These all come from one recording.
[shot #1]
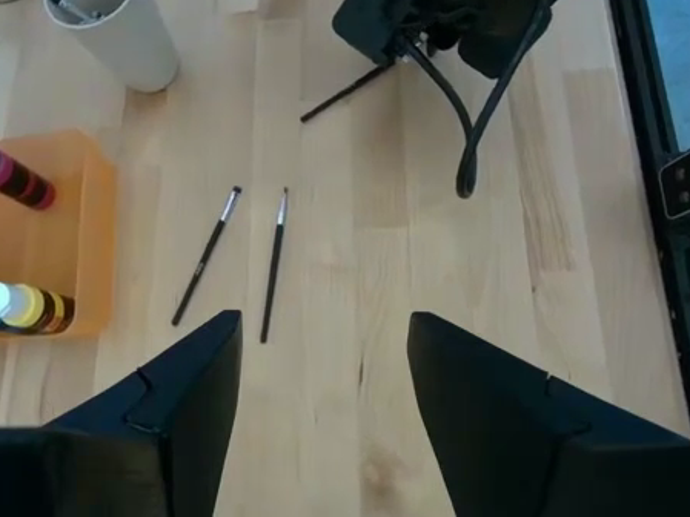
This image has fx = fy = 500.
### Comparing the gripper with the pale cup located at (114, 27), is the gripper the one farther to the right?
yes

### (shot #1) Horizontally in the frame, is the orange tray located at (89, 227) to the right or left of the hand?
left

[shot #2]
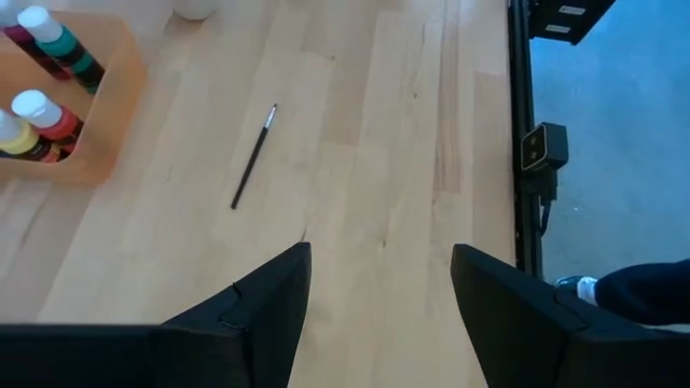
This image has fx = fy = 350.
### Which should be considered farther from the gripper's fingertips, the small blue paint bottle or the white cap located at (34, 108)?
the small blue paint bottle

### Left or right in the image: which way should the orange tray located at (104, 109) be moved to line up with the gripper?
right

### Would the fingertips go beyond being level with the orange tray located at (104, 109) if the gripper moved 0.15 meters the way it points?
no

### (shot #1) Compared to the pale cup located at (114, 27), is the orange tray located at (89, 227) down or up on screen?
down

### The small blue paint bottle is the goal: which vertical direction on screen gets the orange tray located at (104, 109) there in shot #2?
up

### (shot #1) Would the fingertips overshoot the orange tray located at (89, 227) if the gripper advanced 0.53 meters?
yes

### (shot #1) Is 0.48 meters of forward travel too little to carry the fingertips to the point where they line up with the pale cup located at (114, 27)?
no

